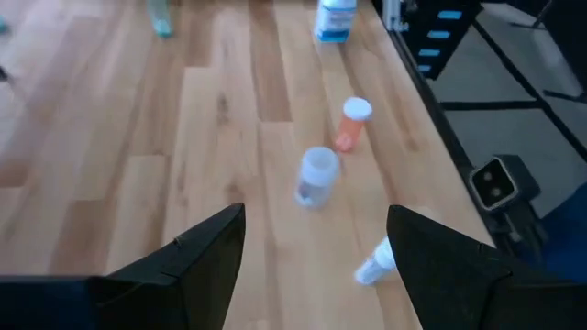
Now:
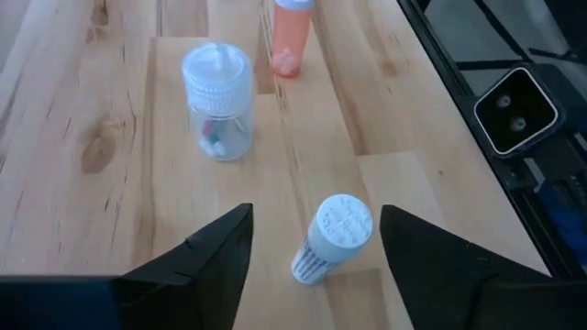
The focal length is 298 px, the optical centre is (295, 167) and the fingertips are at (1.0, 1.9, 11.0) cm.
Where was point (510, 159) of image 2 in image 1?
[494, 214]
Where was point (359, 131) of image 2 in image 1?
[393, 192]
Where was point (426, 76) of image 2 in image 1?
[438, 151]
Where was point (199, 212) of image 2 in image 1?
[299, 242]
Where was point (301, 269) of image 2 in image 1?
[364, 275]
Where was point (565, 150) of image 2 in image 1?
[524, 211]
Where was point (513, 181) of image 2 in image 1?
[495, 228]
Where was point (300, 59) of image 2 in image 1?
[355, 141]
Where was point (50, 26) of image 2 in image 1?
[195, 114]
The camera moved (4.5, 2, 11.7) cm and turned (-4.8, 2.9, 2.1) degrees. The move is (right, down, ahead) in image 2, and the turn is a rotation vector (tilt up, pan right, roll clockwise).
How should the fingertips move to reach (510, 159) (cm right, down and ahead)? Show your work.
In image 1: (494, 214)
Lens distortion: small
With the camera's turn undone = (494, 214) rotated by (4.8, -2.9, -2.1) degrees = (472, 181)
Shift in x = 472 - 510 = -38 px
Pixels from centre = 472 - 295 = 177 px
Depth = (focal length × move right - pixels from centre × move ahead) / shift = (298 × 4.5 - 177 × 11.7) / (-38) = (1341 - 2070.9) / (-38) = -729.9 / (-38) = 19.2 cm
Right of the camera = (x - centre x) × depth / focal length = (510 - 295) × 19.2 / 298 = 13.9 cm
Down from the camera = (y - centre y) × depth / focal length = (159 - 167) × 19.2 / 298 = -0.5 cm
Offset = (right, down, depth) - fingertips = (13.9, -0.5, 19.2) - (1.0, 1.9, 11.0) = (12.9, -2.4, 8.2) cm
Would the fingertips close on that exact spot? no
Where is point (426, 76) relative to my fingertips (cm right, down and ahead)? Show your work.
In image 1: (438, 151)
Lens distortion: small
With the camera's turn undone = (438, 151) rotated by (4.8, -2.9, -2.1) degrees = (420, 122)
Shift in y = 122 - 76 = 46 px
Pixels from centre = 122 - 167 = -45 px
Depth = (focal length × move down - pixels from centre × move ahead) / shift = (298 × 2 - (-45) × 11.7) / 46 = (596 - (-526.5)) / 46 = 1122.5 / 46 = 24.4 cm
Right of the camera = (x - centre x) × depth / focal length = (426 - 295) × 24.4 / 298 = 10.7 cm
Down from the camera = (y - centre y) × depth / focal length = (76 - 167) × 24.4 / 298 = -7.5 cm
Offset = (right, down, depth) - fingertips = (10.7, -7.5, 24.4) - (1.0, 1.9, 11.0) = (9.7, -9.4, 13.4) cm
Would the fingertips close on that exact spot? no
